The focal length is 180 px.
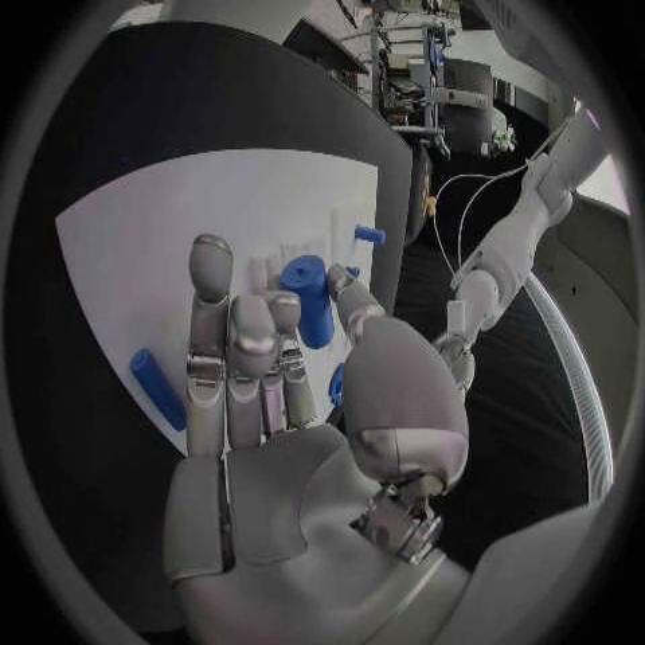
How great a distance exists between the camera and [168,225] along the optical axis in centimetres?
8.0

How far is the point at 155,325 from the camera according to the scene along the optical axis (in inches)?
3.40

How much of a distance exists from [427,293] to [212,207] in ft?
6.472

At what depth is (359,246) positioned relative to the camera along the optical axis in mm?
296

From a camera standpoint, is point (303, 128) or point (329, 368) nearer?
point (303, 128)

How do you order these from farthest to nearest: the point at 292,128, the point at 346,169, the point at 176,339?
the point at 346,169 > the point at 292,128 > the point at 176,339

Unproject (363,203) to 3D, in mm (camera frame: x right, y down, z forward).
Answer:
(77, -157, 270)

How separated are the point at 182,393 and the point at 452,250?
3.393 metres

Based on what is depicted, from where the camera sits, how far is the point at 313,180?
16.9 cm

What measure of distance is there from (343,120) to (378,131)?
139 mm

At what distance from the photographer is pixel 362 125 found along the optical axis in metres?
0.215

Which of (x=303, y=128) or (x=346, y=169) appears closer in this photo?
(x=303, y=128)

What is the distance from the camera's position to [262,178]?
12.3 centimetres

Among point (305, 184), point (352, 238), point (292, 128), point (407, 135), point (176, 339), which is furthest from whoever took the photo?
point (407, 135)

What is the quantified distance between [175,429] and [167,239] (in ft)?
0.370

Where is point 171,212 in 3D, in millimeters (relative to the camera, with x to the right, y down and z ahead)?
(-86, -52, 79)

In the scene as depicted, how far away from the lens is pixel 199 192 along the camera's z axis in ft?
0.293

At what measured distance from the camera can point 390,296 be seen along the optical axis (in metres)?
0.668

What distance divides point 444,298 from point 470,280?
1.650m

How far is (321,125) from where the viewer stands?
0.156 metres

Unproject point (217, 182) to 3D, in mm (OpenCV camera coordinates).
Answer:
(-67, -75, 96)

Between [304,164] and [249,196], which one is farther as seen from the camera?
[304,164]

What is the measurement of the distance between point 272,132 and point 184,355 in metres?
0.157
